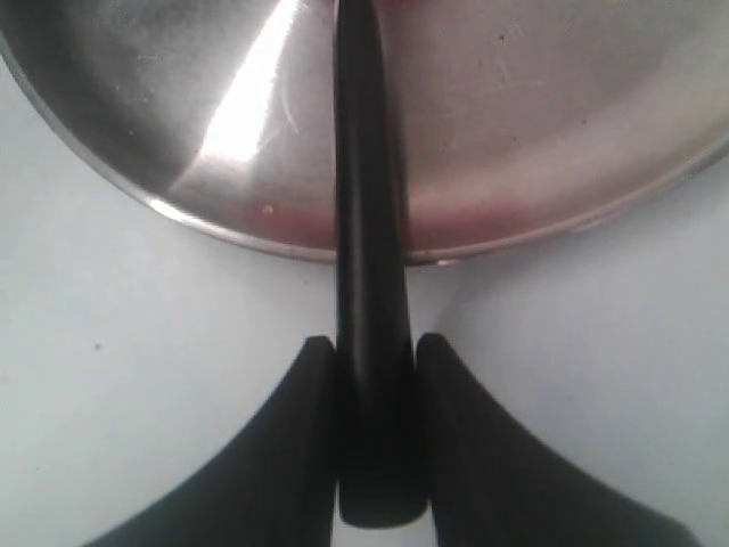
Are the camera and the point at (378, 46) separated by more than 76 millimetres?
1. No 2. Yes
2. Yes
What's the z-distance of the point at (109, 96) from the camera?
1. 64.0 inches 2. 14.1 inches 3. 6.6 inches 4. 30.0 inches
3. 6.6 inches
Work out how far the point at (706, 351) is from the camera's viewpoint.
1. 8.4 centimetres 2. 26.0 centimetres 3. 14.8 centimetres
3. 14.8 centimetres
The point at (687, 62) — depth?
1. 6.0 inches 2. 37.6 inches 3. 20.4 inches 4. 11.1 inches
1. 6.0 inches
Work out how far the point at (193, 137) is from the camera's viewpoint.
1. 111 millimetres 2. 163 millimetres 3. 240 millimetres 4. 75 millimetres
2. 163 millimetres
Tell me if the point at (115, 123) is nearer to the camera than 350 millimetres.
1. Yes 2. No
1. Yes
